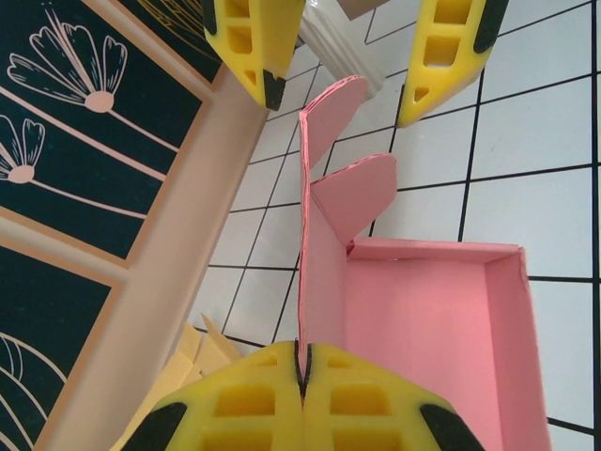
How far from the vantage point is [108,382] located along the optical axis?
0.525 metres

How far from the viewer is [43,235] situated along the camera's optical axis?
48.1 centimetres

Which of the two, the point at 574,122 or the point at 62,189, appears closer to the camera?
the point at 574,122

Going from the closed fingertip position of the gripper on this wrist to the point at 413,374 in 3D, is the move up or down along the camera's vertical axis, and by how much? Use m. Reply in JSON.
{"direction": "down", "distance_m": 0.058}

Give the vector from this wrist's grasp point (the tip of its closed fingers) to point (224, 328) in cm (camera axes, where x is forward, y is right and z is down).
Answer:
(41.2, -10.2, 10.3)

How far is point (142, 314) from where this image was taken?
56.5 centimetres

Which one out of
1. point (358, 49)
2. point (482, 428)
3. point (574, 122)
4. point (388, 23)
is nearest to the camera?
point (482, 428)

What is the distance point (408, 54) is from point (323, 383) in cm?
55.4

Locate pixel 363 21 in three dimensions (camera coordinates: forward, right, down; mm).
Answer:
(651, 115, -364)

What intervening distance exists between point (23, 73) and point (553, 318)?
637mm

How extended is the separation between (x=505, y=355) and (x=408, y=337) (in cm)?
5.9

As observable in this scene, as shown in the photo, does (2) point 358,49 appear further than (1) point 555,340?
Yes

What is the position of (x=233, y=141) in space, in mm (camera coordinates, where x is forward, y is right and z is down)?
(702, -124, -163)

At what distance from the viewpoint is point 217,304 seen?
0.541 meters

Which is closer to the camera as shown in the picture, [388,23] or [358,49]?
[358,49]

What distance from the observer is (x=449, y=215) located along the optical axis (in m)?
0.364

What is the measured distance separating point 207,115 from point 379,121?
0.327 metres

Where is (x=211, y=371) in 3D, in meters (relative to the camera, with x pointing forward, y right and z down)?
(0.469, -0.110, 0.182)

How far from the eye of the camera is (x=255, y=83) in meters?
0.157

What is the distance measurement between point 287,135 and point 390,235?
1.028ft

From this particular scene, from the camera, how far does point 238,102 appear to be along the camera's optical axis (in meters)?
0.719

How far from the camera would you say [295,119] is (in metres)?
0.646

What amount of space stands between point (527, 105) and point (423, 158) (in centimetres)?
11.0

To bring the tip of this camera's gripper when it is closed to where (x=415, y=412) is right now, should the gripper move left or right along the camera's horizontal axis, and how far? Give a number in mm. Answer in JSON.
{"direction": "right", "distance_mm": 18}

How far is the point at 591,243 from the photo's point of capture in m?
0.274

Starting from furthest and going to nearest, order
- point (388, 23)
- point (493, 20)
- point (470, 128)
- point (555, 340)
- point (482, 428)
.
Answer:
point (388, 23), point (470, 128), point (555, 340), point (482, 428), point (493, 20)

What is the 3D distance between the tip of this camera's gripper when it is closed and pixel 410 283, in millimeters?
171
